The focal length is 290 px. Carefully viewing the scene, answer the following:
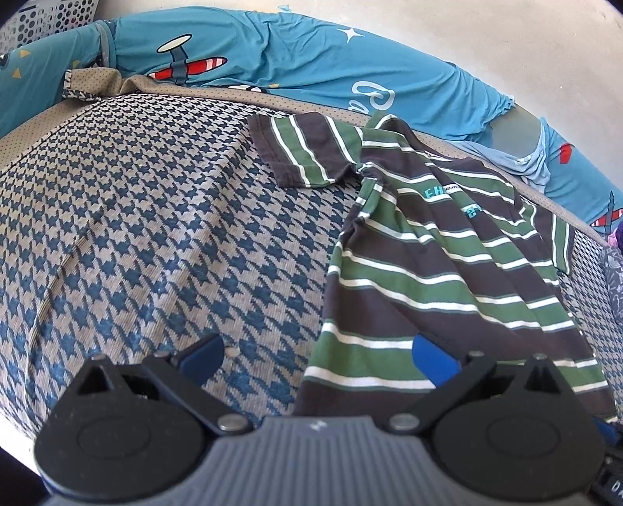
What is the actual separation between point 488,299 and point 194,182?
31.9 cm

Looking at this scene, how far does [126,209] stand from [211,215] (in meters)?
0.086

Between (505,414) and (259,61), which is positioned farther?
(259,61)

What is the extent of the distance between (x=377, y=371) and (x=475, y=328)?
10.7cm

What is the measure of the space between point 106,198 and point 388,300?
27.5 cm

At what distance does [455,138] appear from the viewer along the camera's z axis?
464mm

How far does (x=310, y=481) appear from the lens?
4.2cm

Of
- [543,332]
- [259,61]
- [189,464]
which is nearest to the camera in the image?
[189,464]

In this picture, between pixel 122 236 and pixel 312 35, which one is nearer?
pixel 122 236

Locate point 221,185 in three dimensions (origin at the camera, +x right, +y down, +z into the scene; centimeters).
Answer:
(-9.4, -8.1, 26.4)

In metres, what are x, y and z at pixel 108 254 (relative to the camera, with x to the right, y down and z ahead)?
(-0.164, -0.011, 0.184)

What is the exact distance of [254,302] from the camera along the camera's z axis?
197 mm

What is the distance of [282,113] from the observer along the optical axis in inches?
16.64

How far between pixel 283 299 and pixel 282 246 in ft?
0.173

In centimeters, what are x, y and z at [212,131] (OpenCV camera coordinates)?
(-14.0, -18.2, 33.9)

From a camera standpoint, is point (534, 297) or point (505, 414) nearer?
point (505, 414)

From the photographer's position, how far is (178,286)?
0.596 feet

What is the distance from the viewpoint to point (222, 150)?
1.008ft

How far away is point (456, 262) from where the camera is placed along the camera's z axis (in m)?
0.281

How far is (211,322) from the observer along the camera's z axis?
17.7 cm

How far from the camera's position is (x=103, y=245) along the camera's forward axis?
0.187 meters

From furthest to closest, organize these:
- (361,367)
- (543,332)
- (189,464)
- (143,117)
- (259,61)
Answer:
(259,61)
(143,117)
(543,332)
(361,367)
(189,464)

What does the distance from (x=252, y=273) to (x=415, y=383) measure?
0.464 feet
